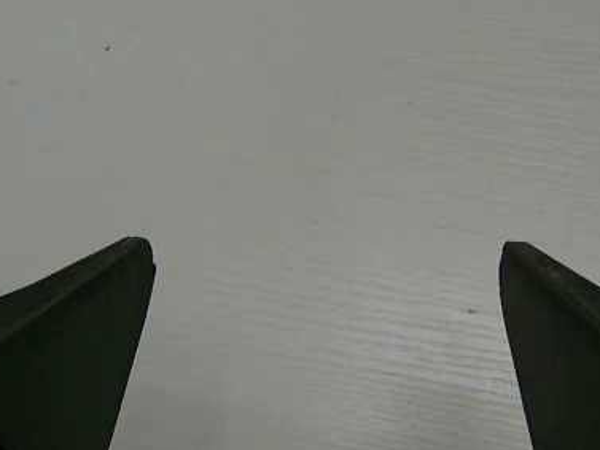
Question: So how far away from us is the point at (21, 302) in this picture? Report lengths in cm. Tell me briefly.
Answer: The depth of the point at (21, 302) is 10.6 centimetres.

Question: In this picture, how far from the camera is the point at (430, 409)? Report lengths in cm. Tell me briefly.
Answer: From the lens, the point at (430, 409) is about 19.7 centimetres away.

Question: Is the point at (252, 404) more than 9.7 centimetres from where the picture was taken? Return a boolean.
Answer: True

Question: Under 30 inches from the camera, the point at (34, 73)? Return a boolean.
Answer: True

